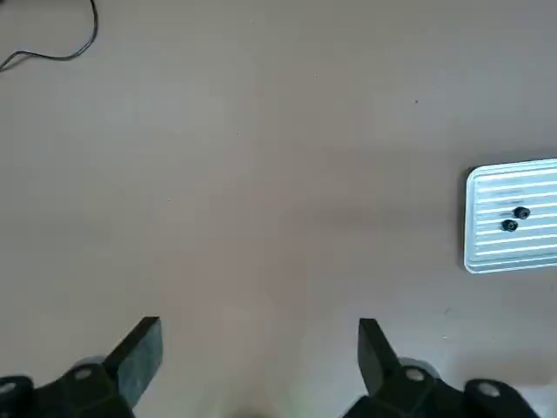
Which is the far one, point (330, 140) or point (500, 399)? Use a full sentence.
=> Measured from the camera, the farther of point (330, 140) and point (500, 399) is point (330, 140).
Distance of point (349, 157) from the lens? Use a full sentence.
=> By my estimate, point (349, 157) is 576 millimeters from the camera.
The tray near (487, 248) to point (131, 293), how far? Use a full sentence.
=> A string stretched from the tray near (487, 248) to point (131, 293) would measure 664 millimeters.
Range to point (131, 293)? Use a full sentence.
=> Along the camera's viewing axis, point (131, 293) is 627 millimeters out.
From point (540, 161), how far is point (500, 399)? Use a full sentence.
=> From point (540, 161) to point (500, 399) it is 641 millimeters.
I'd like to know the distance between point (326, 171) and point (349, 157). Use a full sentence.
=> The actual distance between point (326, 171) and point (349, 157) is close to 46 millimeters.
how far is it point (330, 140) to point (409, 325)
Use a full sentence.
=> distance from point (330, 140) to point (409, 325) is roughly 389 millimeters
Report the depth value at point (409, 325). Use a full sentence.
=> The depth of point (409, 325) is 655 millimeters.
